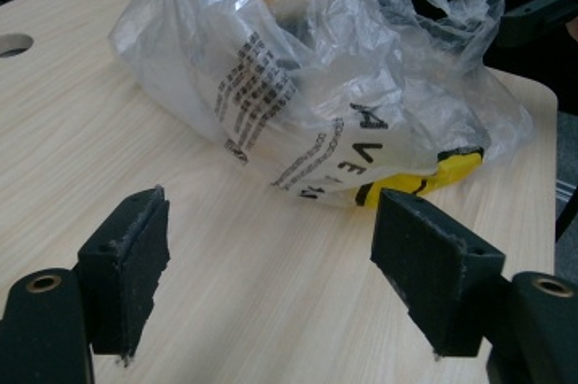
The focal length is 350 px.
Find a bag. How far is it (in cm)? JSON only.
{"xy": [341, 89], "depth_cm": 17.7}
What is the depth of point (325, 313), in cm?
20.4
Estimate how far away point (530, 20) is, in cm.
20.0
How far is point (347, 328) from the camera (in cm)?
19.9
